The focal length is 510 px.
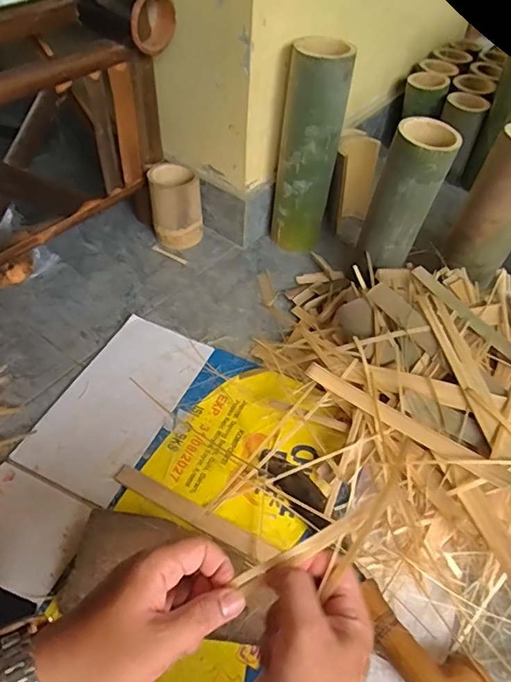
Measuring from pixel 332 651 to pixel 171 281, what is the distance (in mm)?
648

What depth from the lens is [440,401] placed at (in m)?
0.621

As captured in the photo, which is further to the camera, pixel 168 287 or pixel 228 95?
pixel 168 287

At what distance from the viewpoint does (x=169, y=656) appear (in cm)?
31.2

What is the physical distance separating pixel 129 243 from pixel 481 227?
580 mm

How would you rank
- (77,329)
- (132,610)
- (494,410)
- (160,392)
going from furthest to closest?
1. (77,329)
2. (160,392)
3. (494,410)
4. (132,610)

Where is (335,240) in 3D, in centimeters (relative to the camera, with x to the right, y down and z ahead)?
(15.3, -19.2, 96.6)

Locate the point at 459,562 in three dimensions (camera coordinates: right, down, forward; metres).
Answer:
(0.231, 0.250, 0.572)

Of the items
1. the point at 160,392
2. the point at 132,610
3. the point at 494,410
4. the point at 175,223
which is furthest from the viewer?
the point at 175,223

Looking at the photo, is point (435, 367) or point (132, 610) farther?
point (435, 367)

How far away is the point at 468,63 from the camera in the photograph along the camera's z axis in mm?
1148

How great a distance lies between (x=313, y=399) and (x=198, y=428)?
15.8 centimetres

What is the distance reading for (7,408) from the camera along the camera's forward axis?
26.44 inches

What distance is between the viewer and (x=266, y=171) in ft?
2.847

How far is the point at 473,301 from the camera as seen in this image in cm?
71.2

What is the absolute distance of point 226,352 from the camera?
0.756 metres

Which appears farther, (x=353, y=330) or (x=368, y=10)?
(x=368, y=10)

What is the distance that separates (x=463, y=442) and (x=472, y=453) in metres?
0.024

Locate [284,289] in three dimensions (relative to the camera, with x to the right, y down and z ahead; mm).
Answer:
(48, -85, 846)

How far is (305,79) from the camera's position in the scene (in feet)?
2.363

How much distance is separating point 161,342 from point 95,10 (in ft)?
1.613

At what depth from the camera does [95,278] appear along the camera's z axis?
84.9 cm

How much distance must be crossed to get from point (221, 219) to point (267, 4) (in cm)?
33.7
